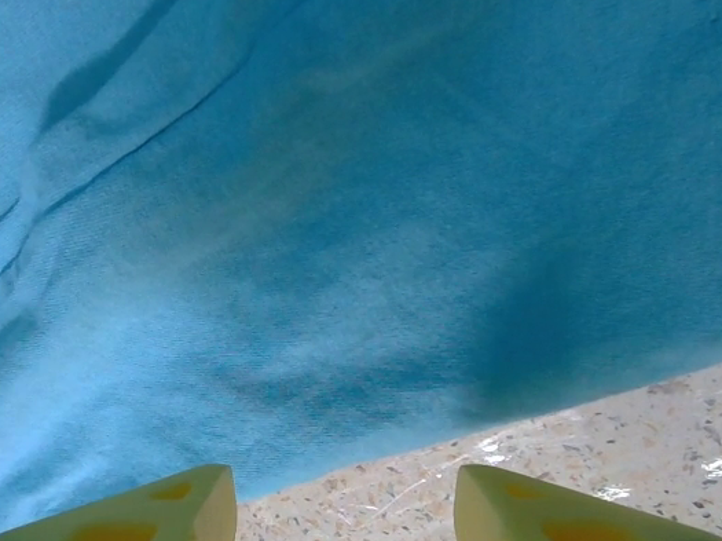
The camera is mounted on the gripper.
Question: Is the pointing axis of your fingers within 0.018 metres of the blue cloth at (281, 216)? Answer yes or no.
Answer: no

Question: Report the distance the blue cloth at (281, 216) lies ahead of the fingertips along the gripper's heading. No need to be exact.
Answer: ~0.04 metres

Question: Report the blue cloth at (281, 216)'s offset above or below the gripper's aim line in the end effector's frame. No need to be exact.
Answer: up 0.04 metres

